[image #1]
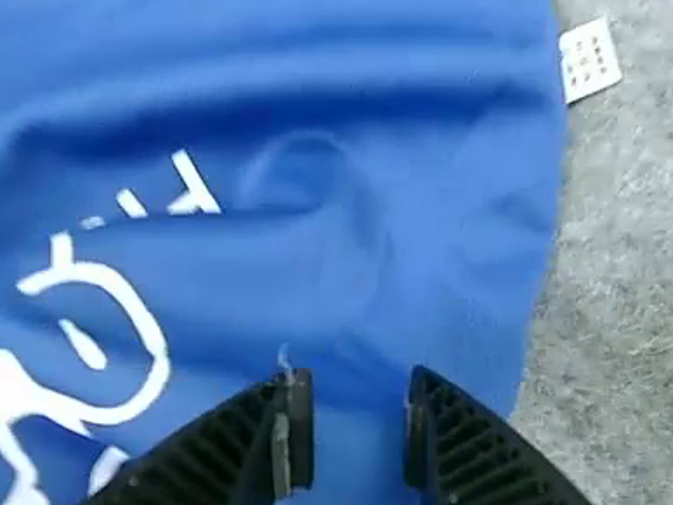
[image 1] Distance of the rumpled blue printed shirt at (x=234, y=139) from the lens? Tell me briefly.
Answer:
Close to 15 centimetres.
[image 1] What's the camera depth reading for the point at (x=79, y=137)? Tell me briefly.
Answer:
That's 14 centimetres.
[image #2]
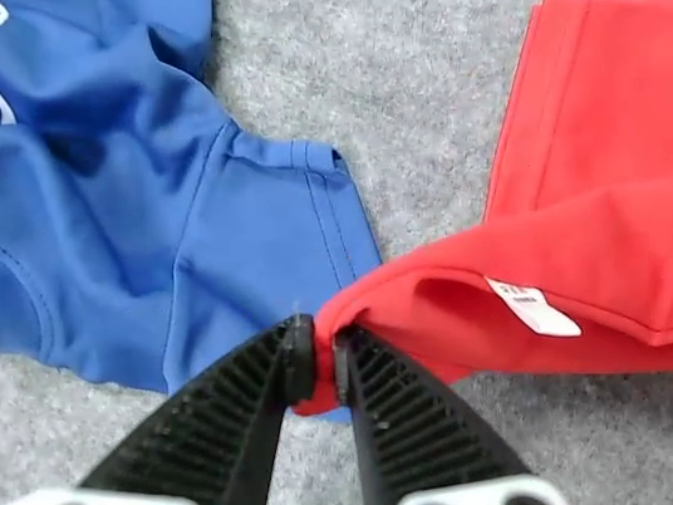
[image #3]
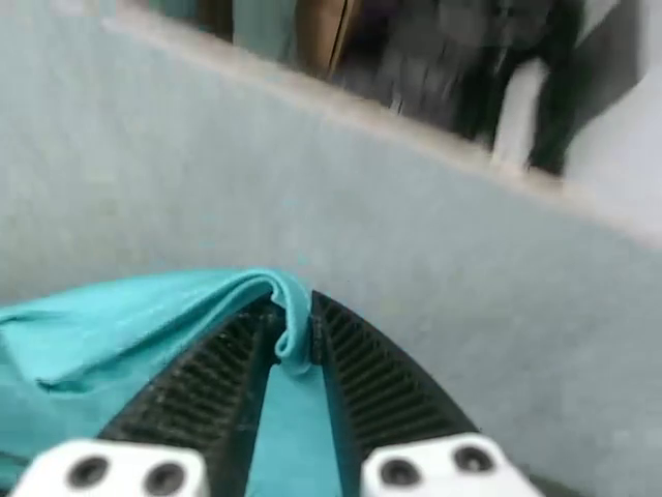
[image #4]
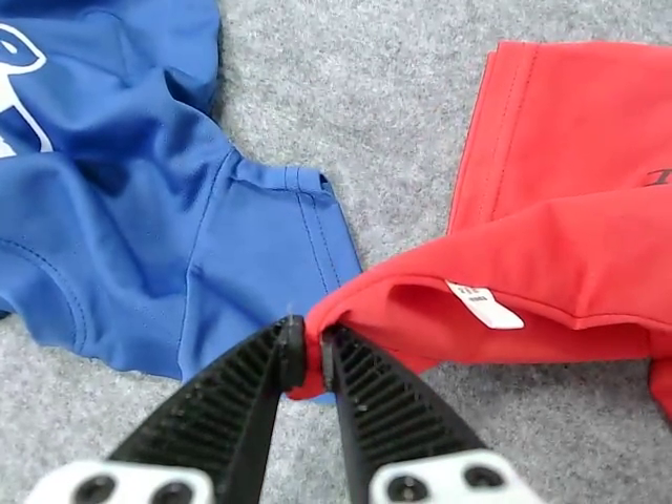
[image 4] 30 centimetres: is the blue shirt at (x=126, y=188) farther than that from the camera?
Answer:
no
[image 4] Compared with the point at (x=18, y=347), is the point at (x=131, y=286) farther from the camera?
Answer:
no
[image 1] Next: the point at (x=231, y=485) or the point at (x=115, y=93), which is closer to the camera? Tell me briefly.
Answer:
The point at (x=231, y=485) is the nearer one.
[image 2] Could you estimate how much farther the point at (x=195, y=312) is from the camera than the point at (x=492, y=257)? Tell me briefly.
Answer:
By about 6 centimetres.
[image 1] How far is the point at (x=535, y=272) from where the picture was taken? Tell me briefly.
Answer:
Somewhere near 16 centimetres.
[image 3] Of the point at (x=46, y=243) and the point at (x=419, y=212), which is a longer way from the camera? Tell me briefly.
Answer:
I think the point at (x=419, y=212).
